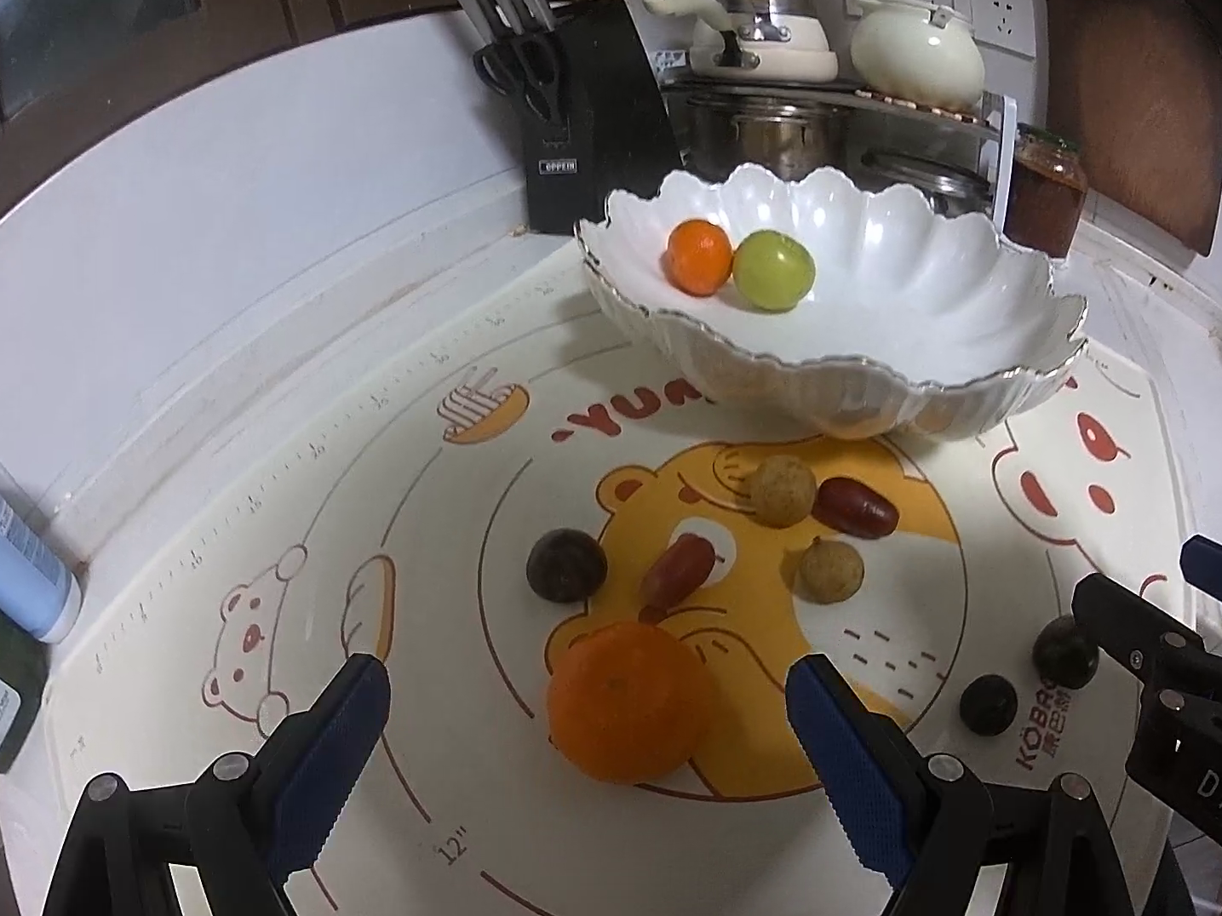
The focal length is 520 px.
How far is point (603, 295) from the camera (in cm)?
21.3
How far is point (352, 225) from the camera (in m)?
0.35
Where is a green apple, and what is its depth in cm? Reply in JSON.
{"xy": [773, 269], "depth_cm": 25.4}
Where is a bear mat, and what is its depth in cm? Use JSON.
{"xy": [507, 873], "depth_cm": 12.9}
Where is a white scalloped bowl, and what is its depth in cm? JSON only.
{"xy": [934, 345], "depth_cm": 24.6}
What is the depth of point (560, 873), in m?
0.13
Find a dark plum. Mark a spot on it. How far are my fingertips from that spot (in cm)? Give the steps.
Where the fingertips would meet: pixel (586, 651), depth ≈ 13.1 cm
Dark plum: pixel (565, 564), depth ≈ 17.6 cm
Forward = object depth - fingertip depth = 17.6 - 13.1 = 4.5 cm
Right of the fingertips ≈ -0.7 cm
Down from the fingertips ≈ -1.8 cm
Straight-line distance = sqrt(forward^2 + right^2 + down^2) = sqrt(4.5^2 + (-0.7)^2 + (-1.8)^2) = 4.9 cm
